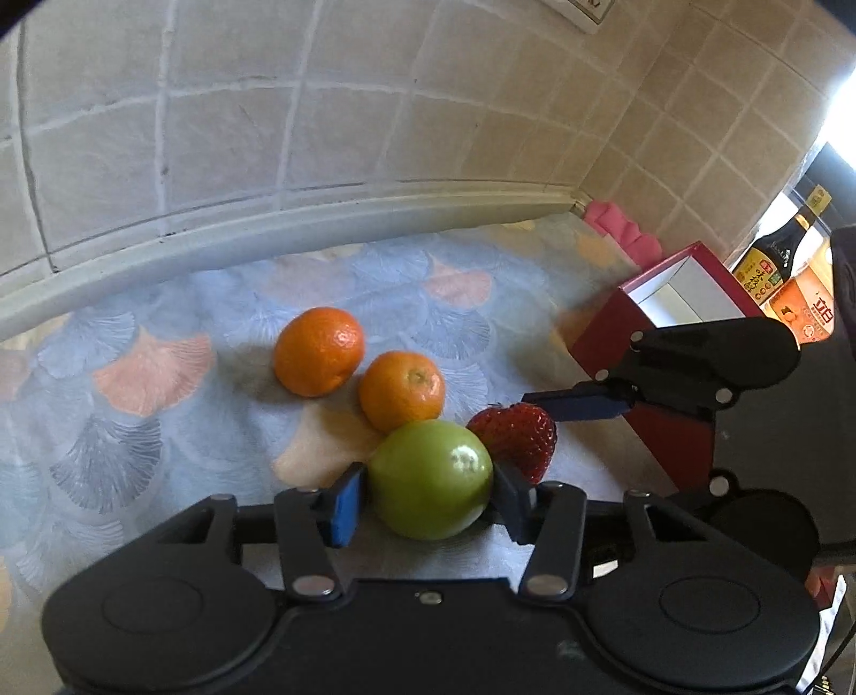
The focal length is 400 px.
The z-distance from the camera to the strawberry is 164 millimeters.
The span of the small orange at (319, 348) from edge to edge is 42 millimeters.
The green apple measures 44 millimeters across.
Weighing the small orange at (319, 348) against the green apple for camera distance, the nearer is the green apple.
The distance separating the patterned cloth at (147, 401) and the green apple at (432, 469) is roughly 123 millimeters.
